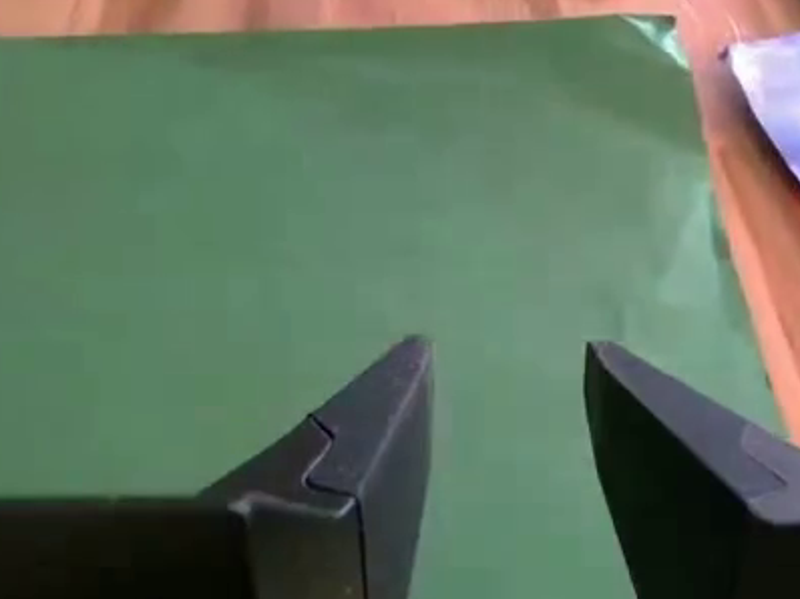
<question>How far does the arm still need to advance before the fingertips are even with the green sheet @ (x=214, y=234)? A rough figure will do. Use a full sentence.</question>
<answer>The remaining forward travel before the fingers are even with the green sheet @ (x=214, y=234) is 94 mm.</answer>
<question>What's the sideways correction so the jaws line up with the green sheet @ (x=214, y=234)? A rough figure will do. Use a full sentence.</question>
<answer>To line the gripper up with the green sheet @ (x=214, y=234), it needs to move 85 mm left.</answer>
